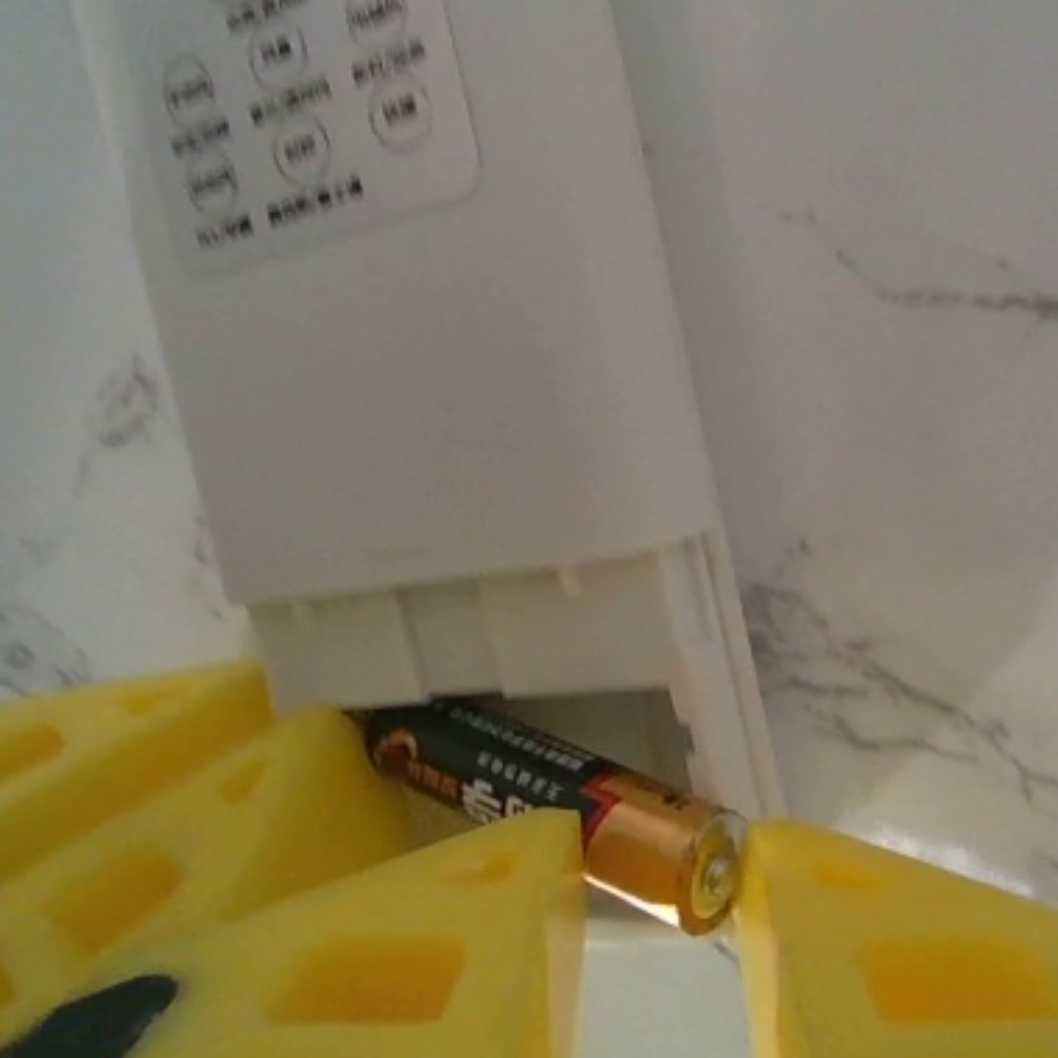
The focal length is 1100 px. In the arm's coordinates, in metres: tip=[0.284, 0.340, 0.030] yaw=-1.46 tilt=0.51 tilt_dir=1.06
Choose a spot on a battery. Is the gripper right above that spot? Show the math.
Battery: pixel (662, 847)
Where the gripper would land: (668, 864)
Error right in the image ~ -0.001 m
Error up in the image ~ 0.001 m
Image right, in the arm's axes = (cos(yaw), sin(yaw)) = (cos(-1.46), sin(-1.46)) = (0.111, -0.994)
Image up, in the arm's axes = (-sin(yaw), cos(yaw)) = (0.994, 0.111)
Move = error right * image right + error up * image up = -0.001 * (0.111, -0.994) + 0.001 * (0.994, 0.111) = (0.001, 0.001) m
Target = tip + move = (0.284, 0.340) + (0.001, 0.001) = (0.285, 0.341) m
Distance to move = sqrt(0.001**2 + 0.001**2) = 0.001 m
Lined up (within 0.02 m)? 0.001 < 0.02, so yes
